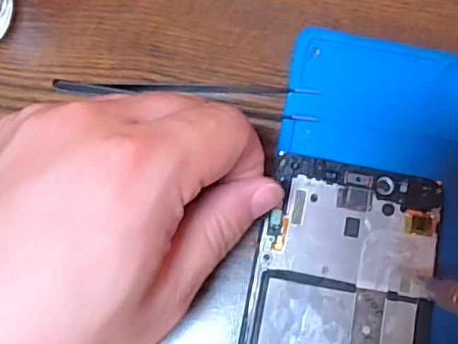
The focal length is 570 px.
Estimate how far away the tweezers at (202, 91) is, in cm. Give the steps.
Opposite edges: (53, 80), (281, 98)
Real size across the line of sight: about 10.1 cm
Size in the image = sqrt((281 - 53)^2 + (98 - 80)^2) = 229 px
Depth = focal length * real size / size in the image = 570 * 10.1 / 229 = 25.1 cm
